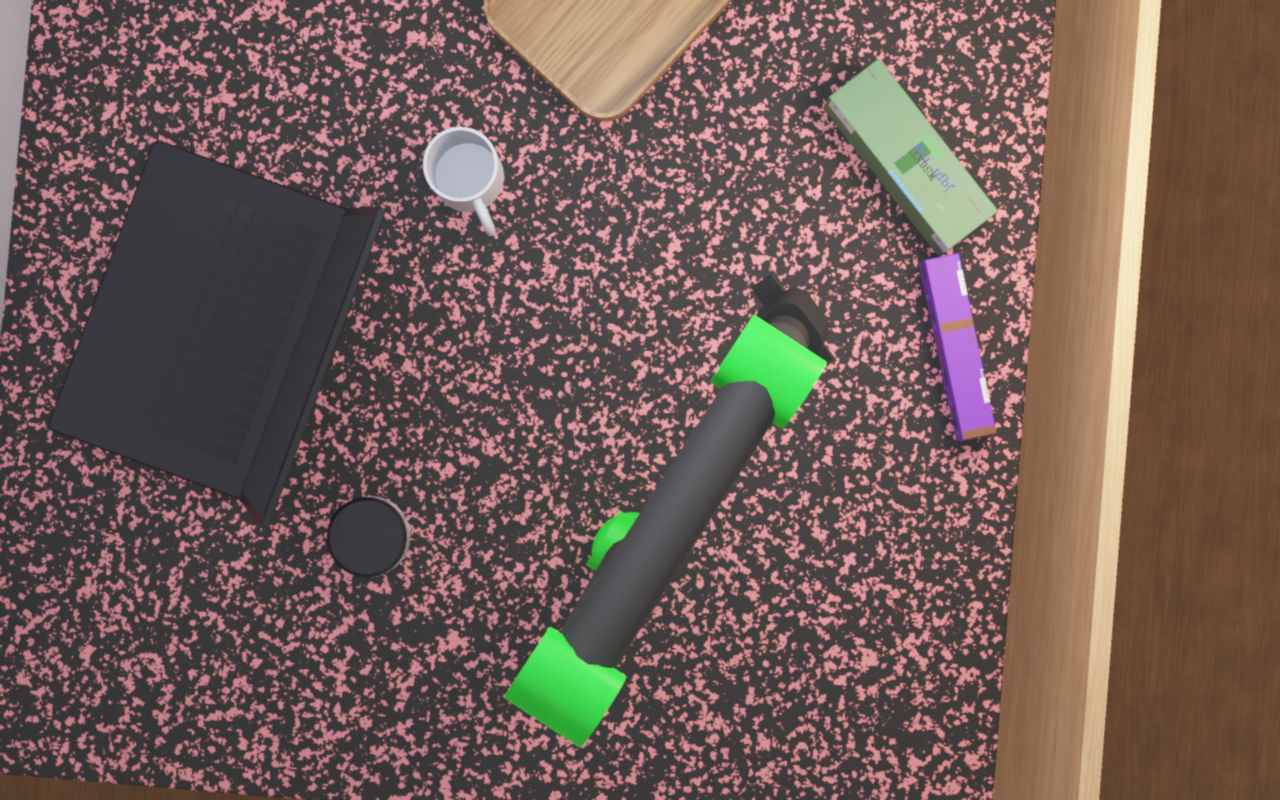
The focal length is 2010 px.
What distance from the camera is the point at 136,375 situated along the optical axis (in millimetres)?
2136

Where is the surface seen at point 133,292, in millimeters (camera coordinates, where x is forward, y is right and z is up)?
(2139, -539, 115)

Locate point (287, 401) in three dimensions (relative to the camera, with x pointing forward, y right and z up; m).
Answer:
(2.051, -0.360, -0.002)

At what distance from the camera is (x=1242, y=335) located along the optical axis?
2894 millimetres

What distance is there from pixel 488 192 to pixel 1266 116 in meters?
1.36

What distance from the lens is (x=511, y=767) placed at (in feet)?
7.01

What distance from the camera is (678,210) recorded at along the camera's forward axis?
84.73 inches

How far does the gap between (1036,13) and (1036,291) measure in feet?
1.27

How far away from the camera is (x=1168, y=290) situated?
114.01 inches

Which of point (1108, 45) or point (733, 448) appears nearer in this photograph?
point (733, 448)

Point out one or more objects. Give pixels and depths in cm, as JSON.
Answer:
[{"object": "can", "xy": [368, 536], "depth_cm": 210.8}, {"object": "box", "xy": [909, 157], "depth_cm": 208.2}]

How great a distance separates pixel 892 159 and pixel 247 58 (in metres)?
0.70

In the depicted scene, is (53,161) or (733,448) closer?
(733,448)

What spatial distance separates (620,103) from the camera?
2.15 m

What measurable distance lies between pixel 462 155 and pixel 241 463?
1.325 feet

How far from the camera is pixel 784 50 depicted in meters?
2.16

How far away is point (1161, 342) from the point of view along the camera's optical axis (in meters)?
2.89
